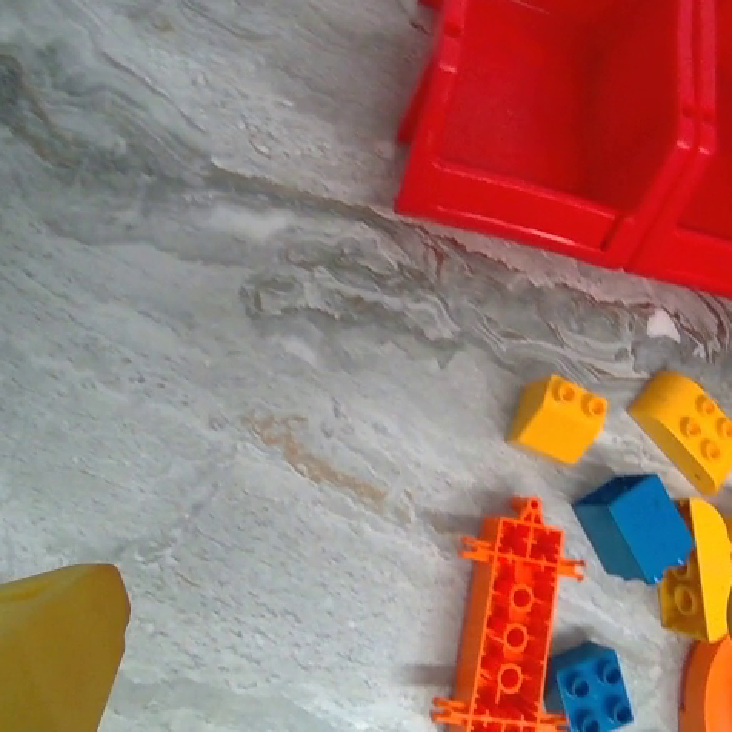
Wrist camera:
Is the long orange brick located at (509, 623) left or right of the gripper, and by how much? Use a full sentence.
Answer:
The left/right gap between the gripper fingers and the long orange brick located at (509, 623) measures 1.5 inches to the right.
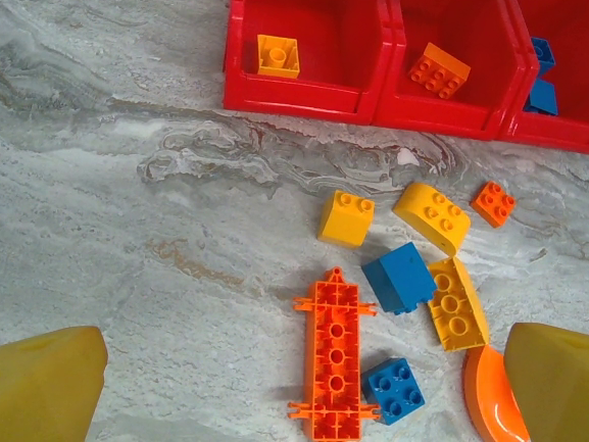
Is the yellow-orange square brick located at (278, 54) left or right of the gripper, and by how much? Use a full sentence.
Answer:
The left/right gap between the gripper fingers and the yellow-orange square brick located at (278, 54) measures 0.8 inches to the left.
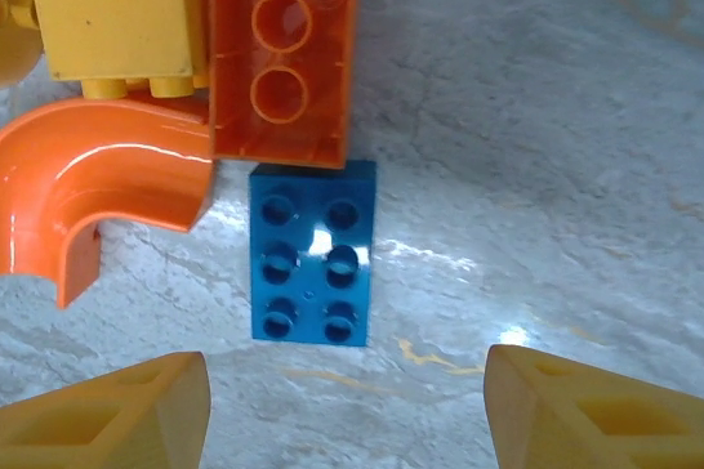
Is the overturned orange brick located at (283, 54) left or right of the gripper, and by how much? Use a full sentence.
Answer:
The left/right gap between the gripper fingers and the overturned orange brick located at (283, 54) measures 0.6 inches to the left.
